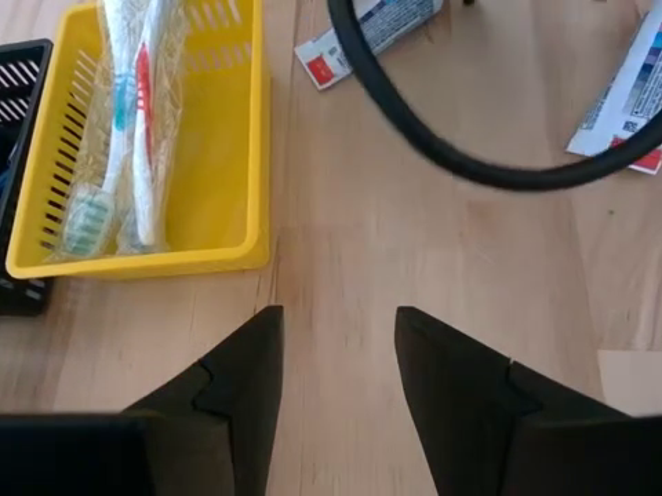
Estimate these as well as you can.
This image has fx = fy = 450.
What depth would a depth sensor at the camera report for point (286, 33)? 28 cm
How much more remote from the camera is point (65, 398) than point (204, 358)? 14 cm
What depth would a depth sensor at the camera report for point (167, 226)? 24 cm
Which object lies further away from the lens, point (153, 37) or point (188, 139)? Point (188, 139)
